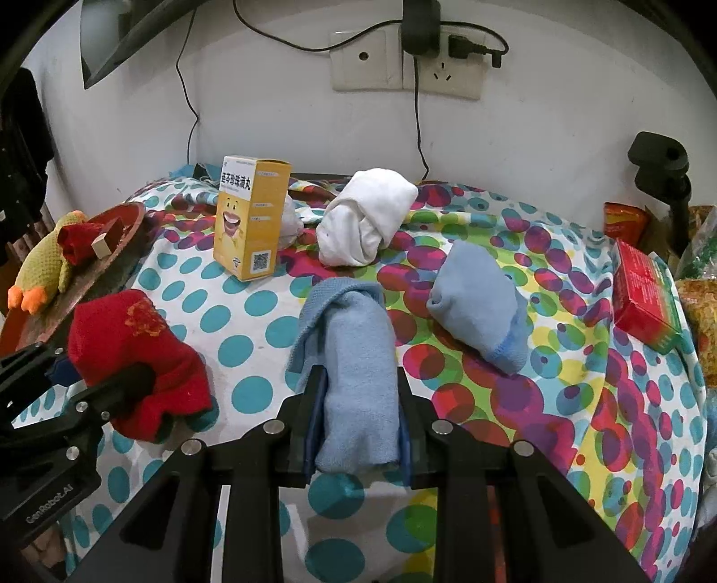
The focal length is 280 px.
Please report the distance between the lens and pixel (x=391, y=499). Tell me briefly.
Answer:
Roughly 10.1 cm from the viewpoint.
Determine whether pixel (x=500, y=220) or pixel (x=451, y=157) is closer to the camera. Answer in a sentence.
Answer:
Pixel (x=500, y=220) is nearer.
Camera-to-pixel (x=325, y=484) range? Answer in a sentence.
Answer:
It's about 10.8 cm away.
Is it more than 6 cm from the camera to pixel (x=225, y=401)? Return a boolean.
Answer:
True
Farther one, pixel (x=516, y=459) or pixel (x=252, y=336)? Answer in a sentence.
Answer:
Pixel (x=252, y=336) sits farther back.
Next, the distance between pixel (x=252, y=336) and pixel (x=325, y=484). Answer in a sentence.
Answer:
I'd say 10.2 cm.
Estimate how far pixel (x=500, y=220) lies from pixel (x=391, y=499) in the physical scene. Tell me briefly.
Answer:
Around 23.0 cm, point to point.
